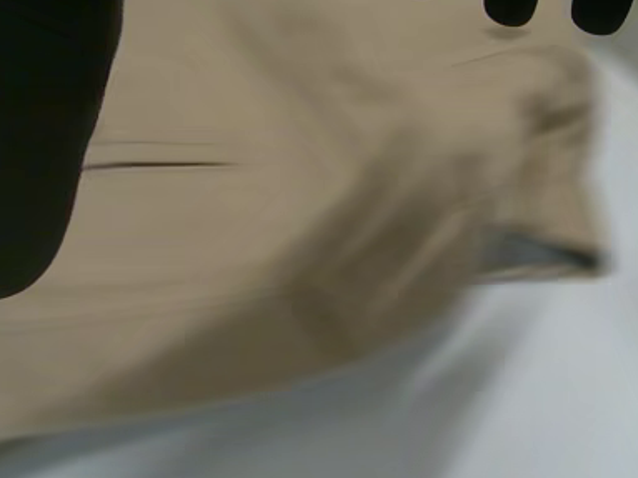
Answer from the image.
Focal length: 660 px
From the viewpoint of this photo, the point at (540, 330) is 288 millimeters away.
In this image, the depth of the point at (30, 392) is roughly 192 millimeters.
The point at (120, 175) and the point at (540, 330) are 189 millimeters apart.
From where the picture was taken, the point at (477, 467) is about 228 millimeters away.
